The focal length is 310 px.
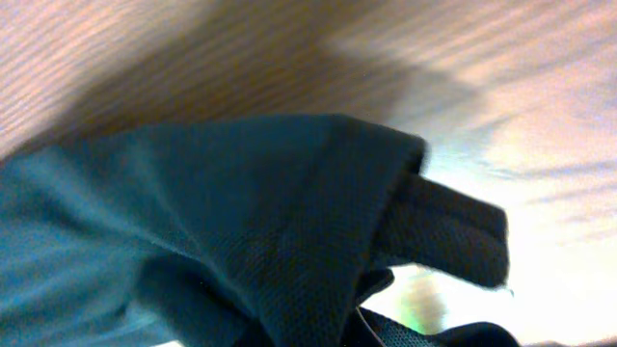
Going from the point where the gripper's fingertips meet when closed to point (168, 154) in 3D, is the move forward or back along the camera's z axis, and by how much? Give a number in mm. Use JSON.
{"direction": "forward", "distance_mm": 42}

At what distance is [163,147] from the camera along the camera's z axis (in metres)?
0.140

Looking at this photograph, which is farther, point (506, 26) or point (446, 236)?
point (506, 26)

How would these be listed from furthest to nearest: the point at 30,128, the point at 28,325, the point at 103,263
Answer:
the point at 28,325 > the point at 103,263 > the point at 30,128

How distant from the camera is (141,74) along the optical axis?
0.155m

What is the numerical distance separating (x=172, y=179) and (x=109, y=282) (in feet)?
0.416

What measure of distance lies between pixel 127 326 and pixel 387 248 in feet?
0.724

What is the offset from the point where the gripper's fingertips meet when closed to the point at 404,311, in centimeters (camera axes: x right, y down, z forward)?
(7.0, 6.5, 12.6)

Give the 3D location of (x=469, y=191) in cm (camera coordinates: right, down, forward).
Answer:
(9.0, 1.1, 17.2)

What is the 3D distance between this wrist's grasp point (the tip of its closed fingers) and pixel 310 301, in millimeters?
25

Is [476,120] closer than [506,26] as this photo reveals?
No

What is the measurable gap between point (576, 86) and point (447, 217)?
111 millimetres

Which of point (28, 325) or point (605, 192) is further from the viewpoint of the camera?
point (28, 325)

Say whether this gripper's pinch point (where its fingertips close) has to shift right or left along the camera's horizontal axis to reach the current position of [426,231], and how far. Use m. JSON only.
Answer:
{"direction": "right", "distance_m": 0.034}

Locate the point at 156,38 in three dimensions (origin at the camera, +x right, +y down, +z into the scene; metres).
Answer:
(-0.070, -0.063, 0.146)

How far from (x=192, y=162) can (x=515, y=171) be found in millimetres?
161

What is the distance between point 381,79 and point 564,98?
0.086 m

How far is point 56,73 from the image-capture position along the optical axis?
15.8 cm

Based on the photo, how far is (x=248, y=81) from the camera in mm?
152

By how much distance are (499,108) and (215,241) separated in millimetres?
142

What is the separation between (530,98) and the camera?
14.6cm

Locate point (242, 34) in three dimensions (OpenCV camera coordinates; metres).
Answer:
(-0.029, -0.063, 0.142)

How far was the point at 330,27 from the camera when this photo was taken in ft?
0.454

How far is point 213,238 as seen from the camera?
0.311ft

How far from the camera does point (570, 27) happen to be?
131mm

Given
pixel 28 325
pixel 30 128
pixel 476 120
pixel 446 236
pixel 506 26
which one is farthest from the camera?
pixel 28 325

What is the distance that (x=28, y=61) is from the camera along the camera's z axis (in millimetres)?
156
